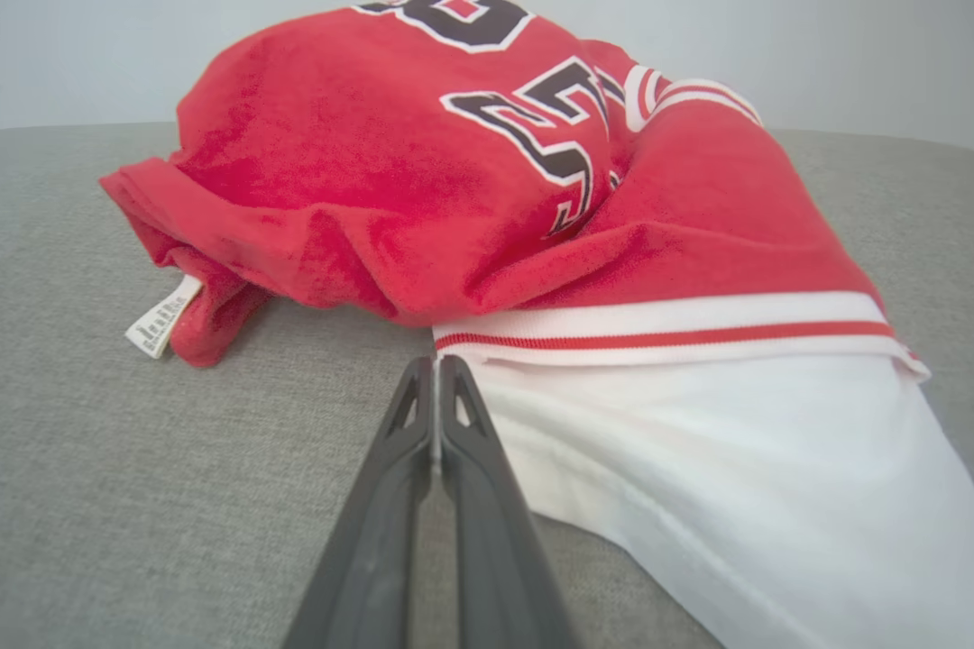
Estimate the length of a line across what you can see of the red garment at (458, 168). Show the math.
Actual size ~ 21.7 cm
Edges: (116, 201), (771, 138)
Size in pixels = sqrt((771 - 116)**2 + (201 - 138)**2) = 658 px
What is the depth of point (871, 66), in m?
0.374
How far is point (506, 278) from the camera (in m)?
0.121
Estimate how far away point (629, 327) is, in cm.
12.3
